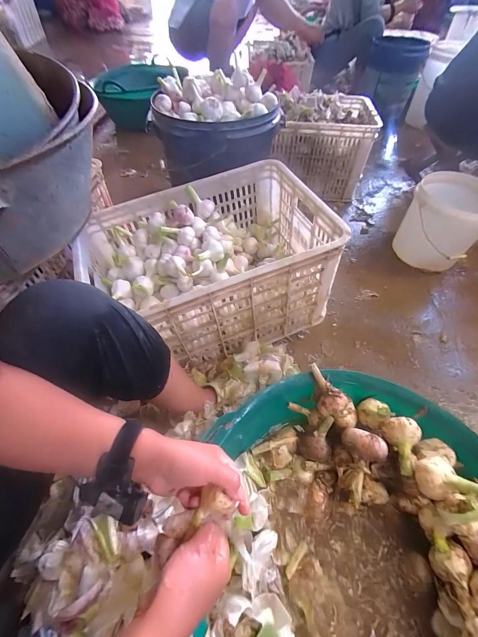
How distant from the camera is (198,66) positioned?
83.00 inches

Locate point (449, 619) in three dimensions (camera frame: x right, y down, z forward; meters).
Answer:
(0.304, 0.433, 0.412)

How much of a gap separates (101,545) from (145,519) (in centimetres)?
5.3

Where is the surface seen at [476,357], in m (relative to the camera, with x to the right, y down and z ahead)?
(0.649, 0.108, 0.782)

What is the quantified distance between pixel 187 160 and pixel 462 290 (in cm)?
98.2

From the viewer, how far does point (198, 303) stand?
1.762 ft

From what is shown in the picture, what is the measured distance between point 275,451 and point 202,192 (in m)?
0.64

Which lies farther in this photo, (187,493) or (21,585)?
(21,585)

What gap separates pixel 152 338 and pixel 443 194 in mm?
1035

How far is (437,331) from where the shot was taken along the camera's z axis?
2.728 ft

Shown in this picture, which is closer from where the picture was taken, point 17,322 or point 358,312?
point 17,322

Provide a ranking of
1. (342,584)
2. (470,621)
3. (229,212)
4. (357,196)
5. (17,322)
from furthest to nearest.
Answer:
(357,196)
(229,212)
(342,584)
(470,621)
(17,322)

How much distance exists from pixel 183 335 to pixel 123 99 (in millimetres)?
1650

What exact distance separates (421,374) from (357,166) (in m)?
0.80

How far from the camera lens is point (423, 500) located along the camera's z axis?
49.4 cm

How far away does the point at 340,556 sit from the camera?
1.574 ft

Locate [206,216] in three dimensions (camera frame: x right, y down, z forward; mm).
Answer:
(-83, -261, 732)

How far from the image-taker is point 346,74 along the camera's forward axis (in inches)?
69.81

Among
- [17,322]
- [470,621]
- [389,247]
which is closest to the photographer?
[17,322]

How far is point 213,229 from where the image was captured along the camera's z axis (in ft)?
2.36

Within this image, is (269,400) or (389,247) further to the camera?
(389,247)

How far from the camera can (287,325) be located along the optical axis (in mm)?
750

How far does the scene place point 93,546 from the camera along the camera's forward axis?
0.34 metres
